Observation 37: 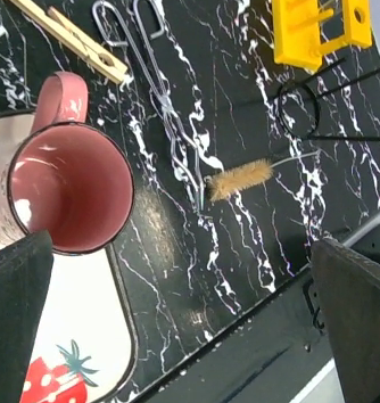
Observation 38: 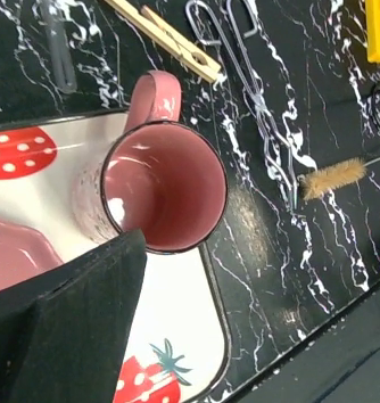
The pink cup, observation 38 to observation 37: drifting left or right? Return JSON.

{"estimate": "left"}

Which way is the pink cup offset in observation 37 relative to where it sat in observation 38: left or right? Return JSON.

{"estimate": "left"}

